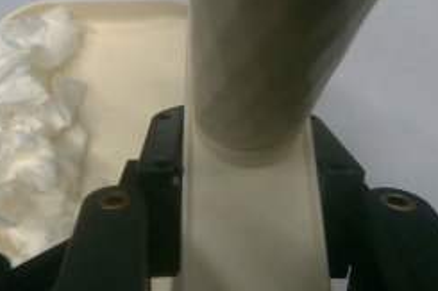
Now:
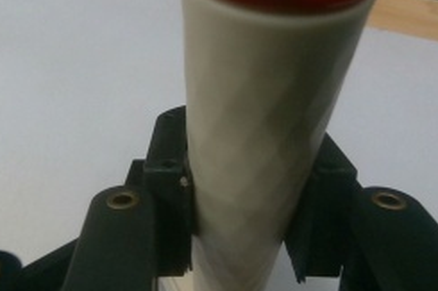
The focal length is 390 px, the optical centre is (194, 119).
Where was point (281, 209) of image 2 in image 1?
on the gripper
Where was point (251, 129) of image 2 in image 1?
moved
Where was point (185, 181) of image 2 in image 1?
on the gripper
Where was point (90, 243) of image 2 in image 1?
on the gripper
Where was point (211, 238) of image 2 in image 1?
moved
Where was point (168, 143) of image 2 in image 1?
on the gripper
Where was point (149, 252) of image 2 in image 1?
on the gripper
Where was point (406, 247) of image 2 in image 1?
on the gripper
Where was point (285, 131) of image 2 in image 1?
on the gripper
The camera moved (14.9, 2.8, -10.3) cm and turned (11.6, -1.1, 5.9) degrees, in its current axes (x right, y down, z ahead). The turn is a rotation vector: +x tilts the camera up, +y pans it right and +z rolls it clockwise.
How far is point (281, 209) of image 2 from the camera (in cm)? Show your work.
Same point in image 1: it moves with the camera, so can't triangulate
Depth ≈ 7.9 cm
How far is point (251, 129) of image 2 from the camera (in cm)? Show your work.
Same point in image 1: it moved, so can't triangulate
Depth ≈ 6.2 cm
